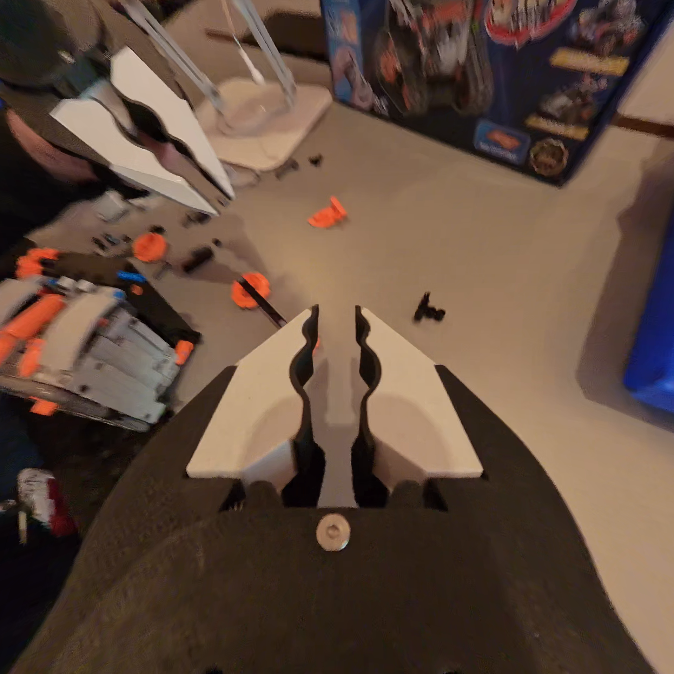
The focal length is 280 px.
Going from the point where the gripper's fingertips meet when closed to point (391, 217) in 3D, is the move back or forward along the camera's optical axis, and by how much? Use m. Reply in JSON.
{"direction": "forward", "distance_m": 0.150}

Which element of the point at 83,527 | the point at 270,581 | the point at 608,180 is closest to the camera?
the point at 270,581

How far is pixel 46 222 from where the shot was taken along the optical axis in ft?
0.966

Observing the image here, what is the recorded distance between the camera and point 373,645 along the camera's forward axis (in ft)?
0.125

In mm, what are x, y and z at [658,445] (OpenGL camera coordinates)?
(209, -71, -184)

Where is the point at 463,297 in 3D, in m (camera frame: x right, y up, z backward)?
(0.112, 0.035, -0.251)

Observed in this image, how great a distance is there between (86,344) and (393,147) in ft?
1.200

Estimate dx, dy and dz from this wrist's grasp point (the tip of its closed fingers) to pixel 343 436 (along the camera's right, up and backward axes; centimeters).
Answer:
(0.5, -9.5, -7.6)

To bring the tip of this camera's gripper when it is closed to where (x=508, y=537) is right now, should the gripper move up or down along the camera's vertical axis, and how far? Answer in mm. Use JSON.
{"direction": "down", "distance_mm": 52}

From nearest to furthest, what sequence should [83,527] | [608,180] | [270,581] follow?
1. [270,581]
2. [83,527]
3. [608,180]

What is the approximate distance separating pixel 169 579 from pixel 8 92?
276 mm

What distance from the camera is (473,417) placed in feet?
0.250

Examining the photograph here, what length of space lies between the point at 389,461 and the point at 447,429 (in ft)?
0.056

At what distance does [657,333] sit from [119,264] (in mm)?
368

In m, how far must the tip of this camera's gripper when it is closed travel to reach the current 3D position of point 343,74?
0.376

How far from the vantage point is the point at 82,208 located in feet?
1.423

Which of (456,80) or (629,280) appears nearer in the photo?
(629,280)

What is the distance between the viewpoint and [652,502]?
174mm

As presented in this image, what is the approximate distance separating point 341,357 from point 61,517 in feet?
0.872

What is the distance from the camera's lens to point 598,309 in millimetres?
223

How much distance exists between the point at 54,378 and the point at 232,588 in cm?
19.9

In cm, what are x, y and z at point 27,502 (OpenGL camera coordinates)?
(-25.0, -13.3, -22.8)

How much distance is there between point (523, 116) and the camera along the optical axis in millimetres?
248

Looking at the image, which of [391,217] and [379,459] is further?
[391,217]

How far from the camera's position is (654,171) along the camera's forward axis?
10.12 inches

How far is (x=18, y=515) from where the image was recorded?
0.220m
